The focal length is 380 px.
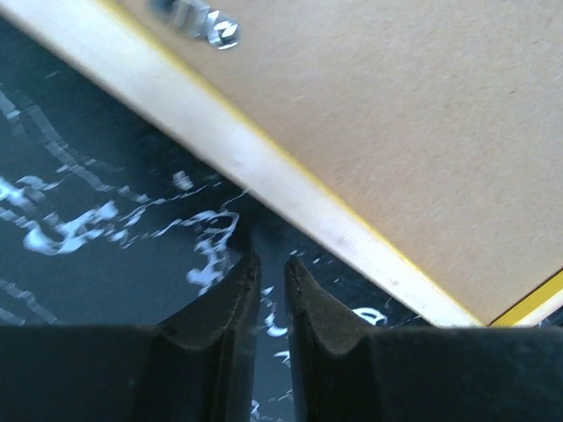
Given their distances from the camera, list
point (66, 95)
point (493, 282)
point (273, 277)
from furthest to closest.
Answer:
1. point (493, 282)
2. point (273, 277)
3. point (66, 95)

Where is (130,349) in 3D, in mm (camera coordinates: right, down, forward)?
(-13, 12, 32)

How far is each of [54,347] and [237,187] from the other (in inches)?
4.17

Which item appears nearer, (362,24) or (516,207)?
(362,24)

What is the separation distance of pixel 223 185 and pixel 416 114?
0.07 metres

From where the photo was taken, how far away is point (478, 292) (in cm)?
19.3

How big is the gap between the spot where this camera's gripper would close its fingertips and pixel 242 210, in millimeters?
23

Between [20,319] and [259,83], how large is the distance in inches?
4.92

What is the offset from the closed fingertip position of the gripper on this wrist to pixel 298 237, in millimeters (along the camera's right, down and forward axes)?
(11, -8, 7)

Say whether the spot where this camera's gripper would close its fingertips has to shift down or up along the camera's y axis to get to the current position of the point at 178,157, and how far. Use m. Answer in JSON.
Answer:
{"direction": "up", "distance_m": 0.037}

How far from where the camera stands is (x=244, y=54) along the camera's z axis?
0.11 metres

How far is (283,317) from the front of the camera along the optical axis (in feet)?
0.59

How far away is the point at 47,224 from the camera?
12.5 cm

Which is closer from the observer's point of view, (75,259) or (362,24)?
(362,24)

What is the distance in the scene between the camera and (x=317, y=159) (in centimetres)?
13.1

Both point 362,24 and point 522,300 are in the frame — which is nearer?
point 362,24

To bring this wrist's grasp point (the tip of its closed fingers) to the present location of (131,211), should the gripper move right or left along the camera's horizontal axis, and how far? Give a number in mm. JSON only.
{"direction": "left", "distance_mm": 47}

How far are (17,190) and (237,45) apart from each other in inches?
3.19

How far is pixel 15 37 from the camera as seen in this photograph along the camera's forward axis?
96 millimetres

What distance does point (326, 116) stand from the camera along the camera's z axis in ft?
0.40

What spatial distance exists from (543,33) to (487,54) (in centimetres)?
2.0

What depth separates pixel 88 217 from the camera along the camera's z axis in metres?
0.13

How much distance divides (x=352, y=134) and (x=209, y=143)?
0.156 feet

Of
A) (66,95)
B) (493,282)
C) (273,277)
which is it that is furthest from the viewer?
(493,282)

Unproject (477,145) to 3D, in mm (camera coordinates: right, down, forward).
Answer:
(73, -25, 143)

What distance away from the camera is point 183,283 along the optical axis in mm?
153

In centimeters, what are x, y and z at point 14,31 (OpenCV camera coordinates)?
(-6.8, -4.6, 9.5)
